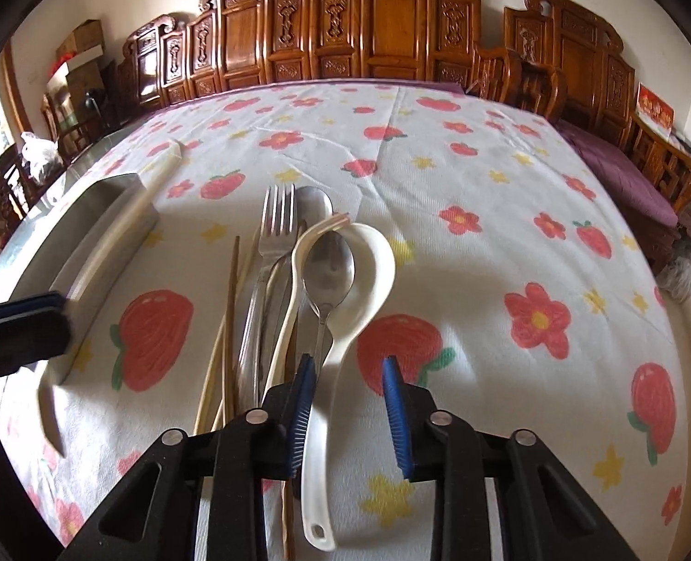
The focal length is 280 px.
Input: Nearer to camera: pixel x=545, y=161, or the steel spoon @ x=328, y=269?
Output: The steel spoon @ x=328, y=269
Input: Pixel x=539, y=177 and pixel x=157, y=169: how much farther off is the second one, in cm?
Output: About 6.3 cm
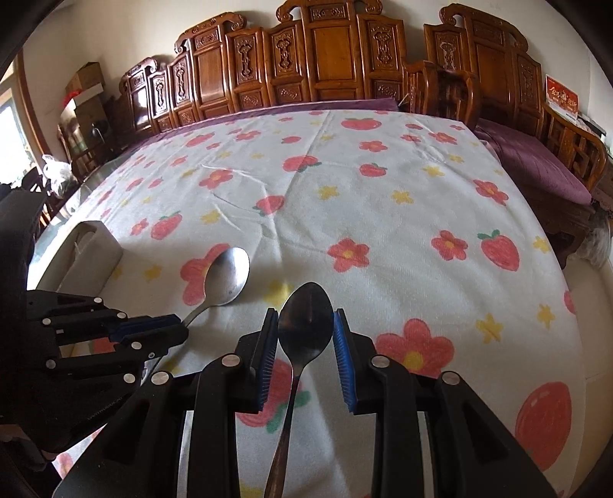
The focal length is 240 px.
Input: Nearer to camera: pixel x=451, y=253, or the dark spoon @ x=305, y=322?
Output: The dark spoon @ x=305, y=322
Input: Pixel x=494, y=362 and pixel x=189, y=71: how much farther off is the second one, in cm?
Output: About 85.1 cm
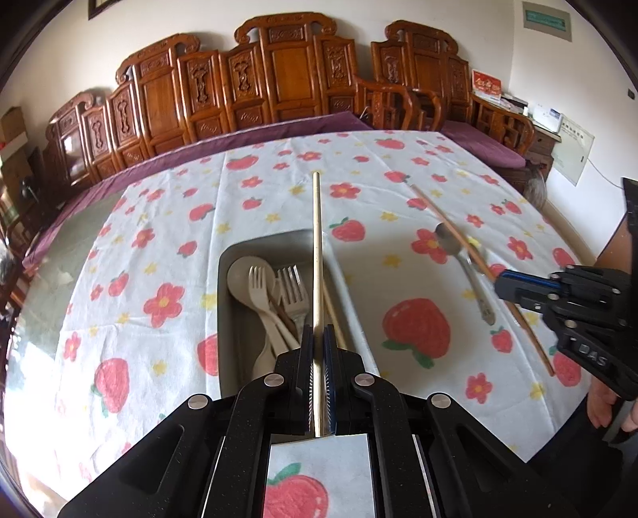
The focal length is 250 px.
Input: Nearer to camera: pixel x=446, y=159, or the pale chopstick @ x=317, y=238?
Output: The pale chopstick @ x=317, y=238
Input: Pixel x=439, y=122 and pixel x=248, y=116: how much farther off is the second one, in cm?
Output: About 32.9 cm
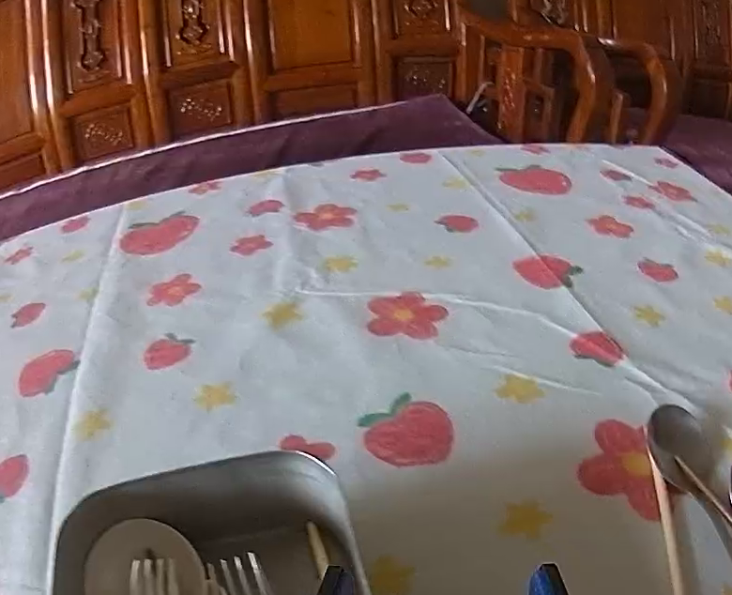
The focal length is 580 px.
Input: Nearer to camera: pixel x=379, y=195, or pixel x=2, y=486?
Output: Pixel x=2, y=486
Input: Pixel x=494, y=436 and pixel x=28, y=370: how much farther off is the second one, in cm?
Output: About 8.2 cm
